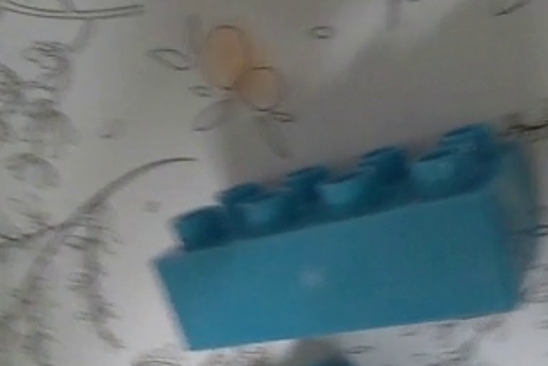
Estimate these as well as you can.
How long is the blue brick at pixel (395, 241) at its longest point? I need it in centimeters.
6.7cm
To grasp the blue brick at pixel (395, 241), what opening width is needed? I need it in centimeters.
2.6cm
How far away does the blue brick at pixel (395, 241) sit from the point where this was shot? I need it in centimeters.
10.5cm
